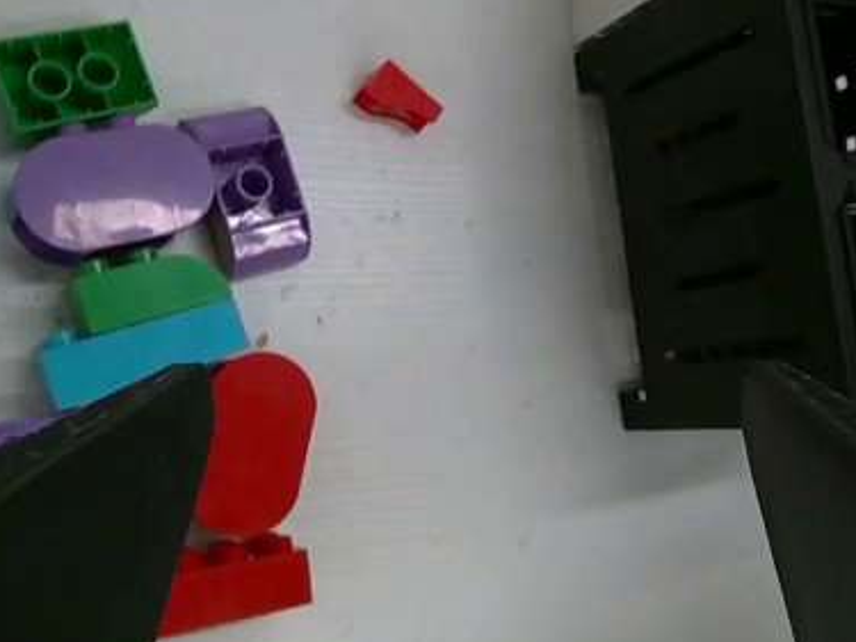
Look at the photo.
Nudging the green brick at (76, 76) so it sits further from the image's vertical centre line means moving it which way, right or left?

left

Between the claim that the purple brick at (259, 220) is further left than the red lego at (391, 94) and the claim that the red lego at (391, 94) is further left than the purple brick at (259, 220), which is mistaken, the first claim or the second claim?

the second claim

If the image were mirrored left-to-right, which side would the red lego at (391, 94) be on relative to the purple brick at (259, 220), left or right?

left

